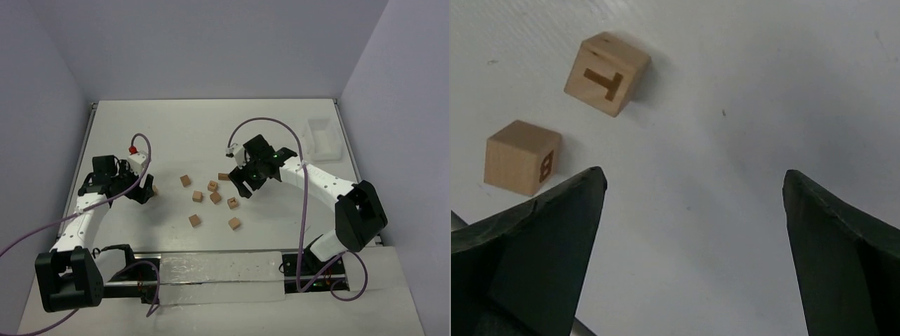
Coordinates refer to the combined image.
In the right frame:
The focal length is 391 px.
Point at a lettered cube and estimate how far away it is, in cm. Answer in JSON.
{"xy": [607, 74], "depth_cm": 19.0}
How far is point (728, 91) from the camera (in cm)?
21.7
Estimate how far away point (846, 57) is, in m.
0.20
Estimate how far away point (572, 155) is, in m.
0.24
